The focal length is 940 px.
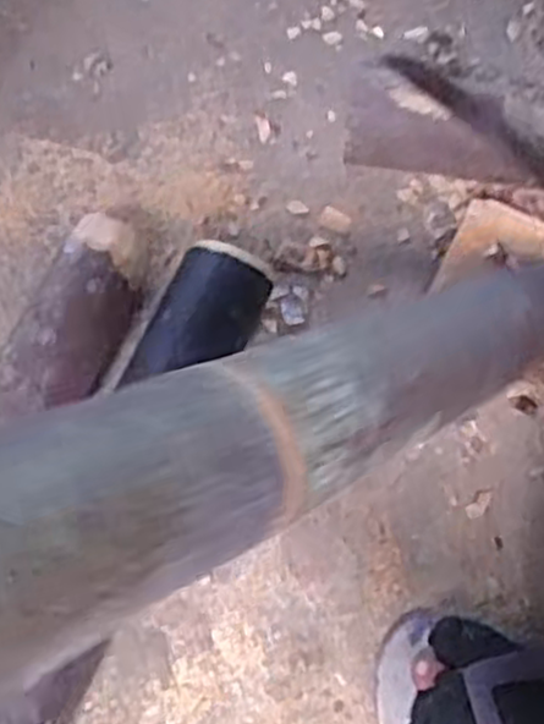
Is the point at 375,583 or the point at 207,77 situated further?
the point at 207,77

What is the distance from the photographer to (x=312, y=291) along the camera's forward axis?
717 mm

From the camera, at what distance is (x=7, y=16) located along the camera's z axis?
2.652 feet

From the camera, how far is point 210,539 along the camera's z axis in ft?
0.952

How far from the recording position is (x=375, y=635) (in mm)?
635

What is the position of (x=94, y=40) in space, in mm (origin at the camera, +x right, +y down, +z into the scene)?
(-152, -276, 808)

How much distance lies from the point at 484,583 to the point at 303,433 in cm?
36.7

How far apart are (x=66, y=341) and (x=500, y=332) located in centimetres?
30.0

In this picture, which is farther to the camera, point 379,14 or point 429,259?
point 379,14

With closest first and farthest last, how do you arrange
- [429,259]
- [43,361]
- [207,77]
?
[43,361] → [429,259] → [207,77]

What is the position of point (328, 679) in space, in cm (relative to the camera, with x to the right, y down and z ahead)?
(3.7, 20.6, 62.6)

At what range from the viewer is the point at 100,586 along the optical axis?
0.835 ft

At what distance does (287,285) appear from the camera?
2.353 feet

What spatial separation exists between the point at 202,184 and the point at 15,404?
0.800 ft

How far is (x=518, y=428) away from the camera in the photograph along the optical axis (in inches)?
26.90

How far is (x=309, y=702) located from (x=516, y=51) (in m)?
0.546

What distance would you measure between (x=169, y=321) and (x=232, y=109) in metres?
0.230

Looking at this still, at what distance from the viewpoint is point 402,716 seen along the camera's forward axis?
0.602 m

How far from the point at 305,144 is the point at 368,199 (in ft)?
0.242

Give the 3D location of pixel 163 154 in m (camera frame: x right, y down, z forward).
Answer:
(-0.089, -0.170, 0.770)

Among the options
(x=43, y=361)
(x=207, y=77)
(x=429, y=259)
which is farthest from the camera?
(x=207, y=77)

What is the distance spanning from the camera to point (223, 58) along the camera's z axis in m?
0.804
